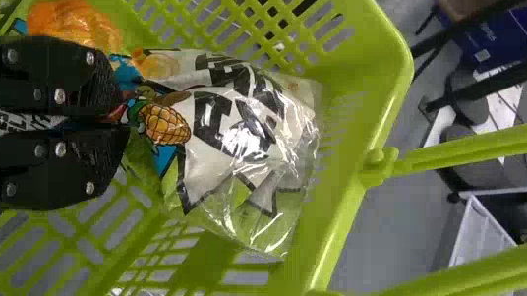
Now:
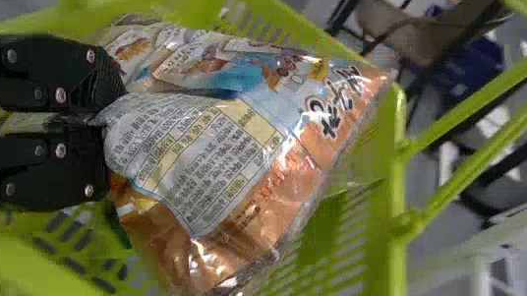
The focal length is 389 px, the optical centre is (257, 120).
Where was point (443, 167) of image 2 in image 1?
[433, 130]
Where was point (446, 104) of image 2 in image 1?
[464, 67]
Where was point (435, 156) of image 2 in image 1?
[429, 118]
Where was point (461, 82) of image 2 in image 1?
[487, 48]
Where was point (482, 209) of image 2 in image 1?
[455, 181]
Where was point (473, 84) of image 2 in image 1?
[498, 55]
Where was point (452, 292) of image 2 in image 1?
[394, 249]
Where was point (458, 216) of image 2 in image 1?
[429, 182]
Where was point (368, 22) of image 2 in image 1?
out of view
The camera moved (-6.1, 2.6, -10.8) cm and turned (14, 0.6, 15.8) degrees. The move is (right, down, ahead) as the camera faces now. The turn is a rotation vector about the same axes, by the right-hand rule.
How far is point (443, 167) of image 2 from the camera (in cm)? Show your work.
Same point in image 1: (433, 130)
Lens distortion: small
Without the rotation = (433, 130) rotated by (-14, -0.6, -15.8) degrees = (441, 176)
Disparity in y = 176 - 167 = 9 px, too small to triangulate
Depth by eye ~ 189.9 cm
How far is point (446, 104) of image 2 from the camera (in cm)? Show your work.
Same point in image 1: (464, 67)
Lens distortion: small
Without the rotation = (464, 67) rotated by (-14, -0.6, -15.8) degrees = (446, 109)
Disparity in y = 109 - 104 = 5 px, too small to triangulate
Depth by eye ~ 228.4 cm
